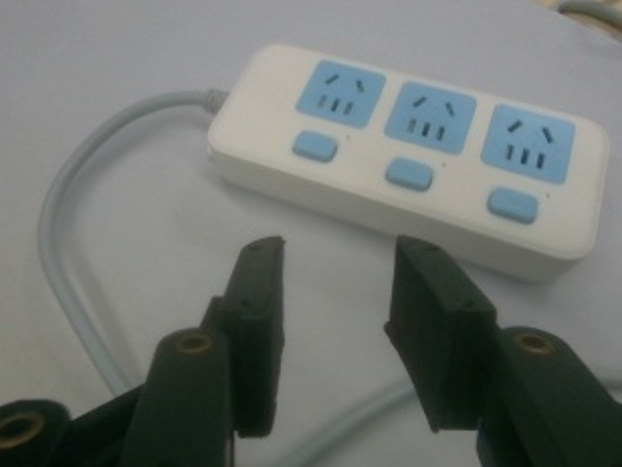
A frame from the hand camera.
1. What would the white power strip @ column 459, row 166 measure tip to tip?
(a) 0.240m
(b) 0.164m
(b) 0.164m
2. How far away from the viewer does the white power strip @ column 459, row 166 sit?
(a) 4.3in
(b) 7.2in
(b) 7.2in
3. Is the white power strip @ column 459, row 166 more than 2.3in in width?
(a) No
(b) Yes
(b) Yes
